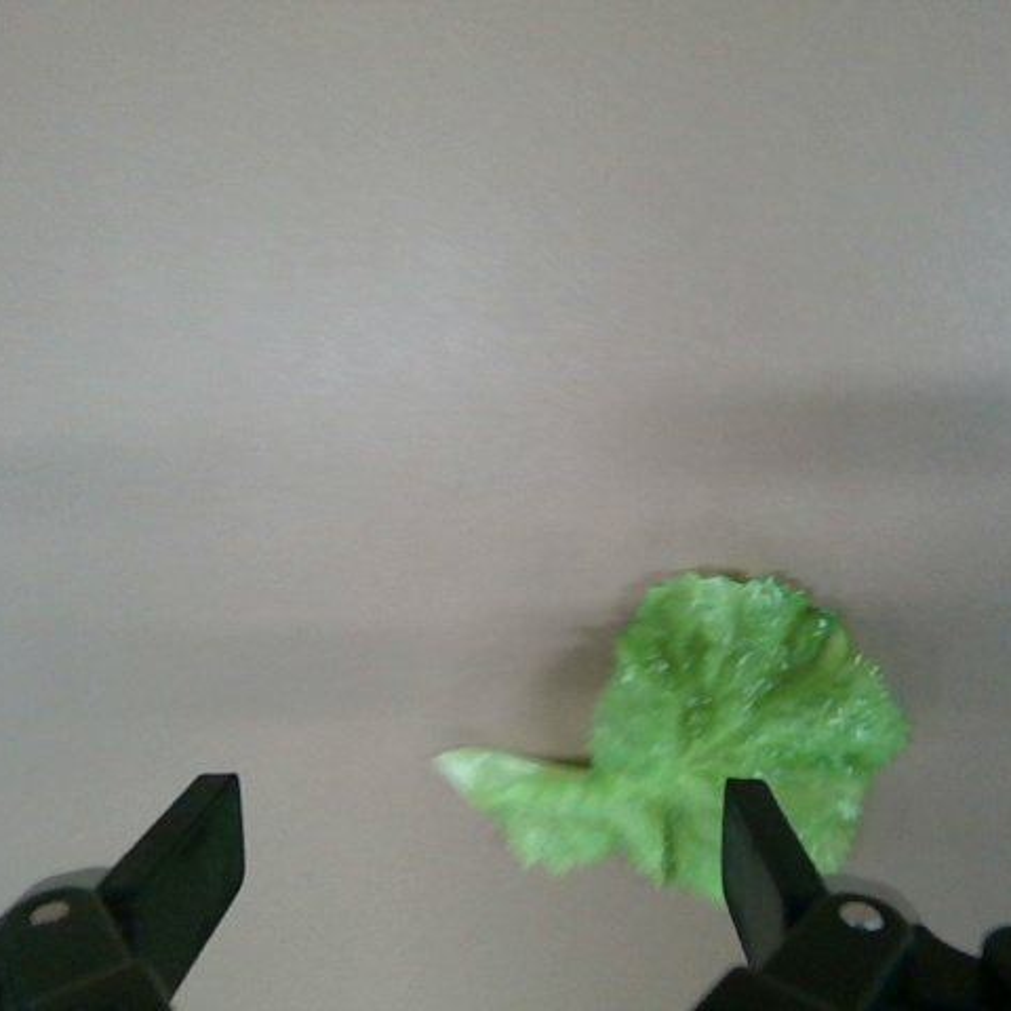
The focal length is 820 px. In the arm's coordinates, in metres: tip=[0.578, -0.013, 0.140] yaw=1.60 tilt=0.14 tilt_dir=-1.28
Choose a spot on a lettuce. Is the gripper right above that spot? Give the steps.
Lettuce: at (740, 679)
Spot straight below the gripper: (559, 628)
Gap right in the picture ≈ 0.067 m
Gap up in the picture ≈ -0.015 m
Picture right, in the arm's axes = (cos(yaw), sin(yaw)) = (cos(1.60), sin(1.60)) = (-0.029, 1.000)
Picture up, in the arm's axes = (-sin(yaw), cos(yaw)) = (-1.000, -0.029)
Move = gap right * picture right + gap up * picture up = 0.067 * (-0.029, 1.000) + (-0.015) * (-1.000, -0.029) = (0.013, 0.067) m
Goal = tip + move = (0.578, -0.013) + (0.013, 0.067) = (0.591, 0.054) m
Length of the move = sqrt(0.013^2 + 0.067^2) = 0.068 m
Lined up (within 0.02 m)? 0.068 >= 0.02, so no
